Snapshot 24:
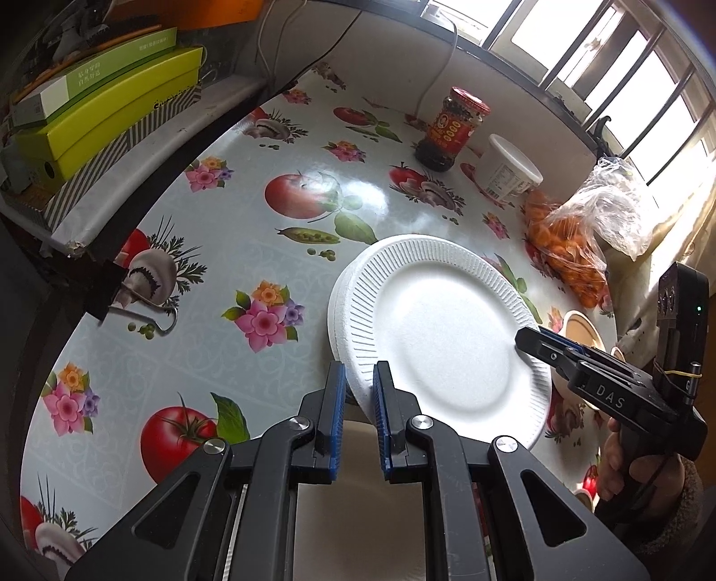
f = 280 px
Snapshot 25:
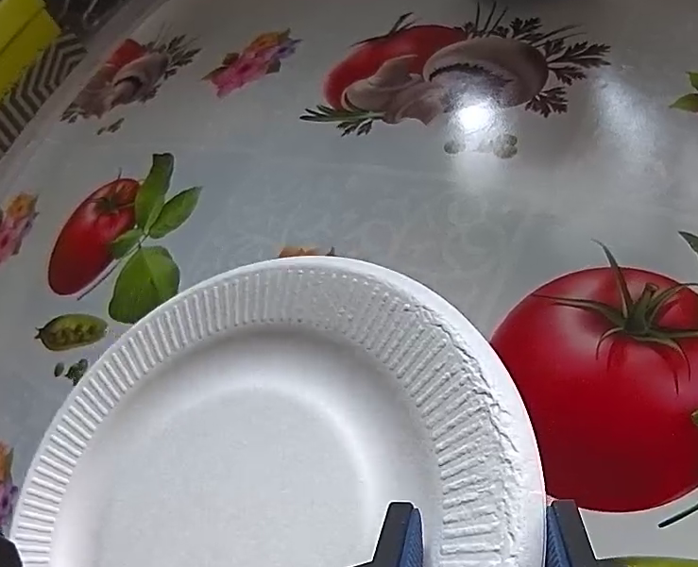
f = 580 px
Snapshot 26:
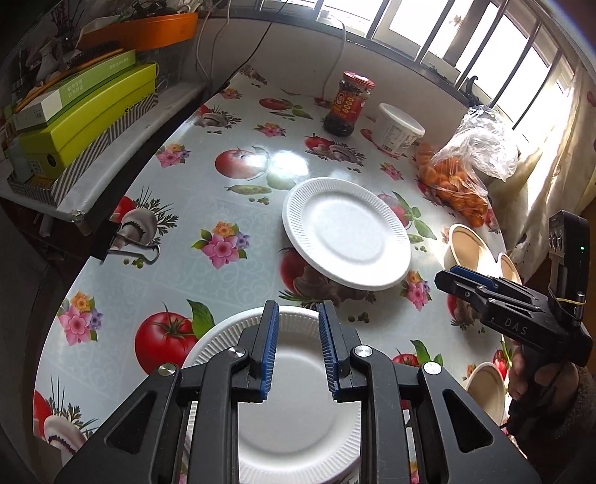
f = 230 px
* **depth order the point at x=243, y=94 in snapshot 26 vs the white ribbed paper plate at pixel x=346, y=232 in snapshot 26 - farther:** the point at x=243, y=94 in snapshot 26
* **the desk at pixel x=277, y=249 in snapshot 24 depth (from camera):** 23 cm
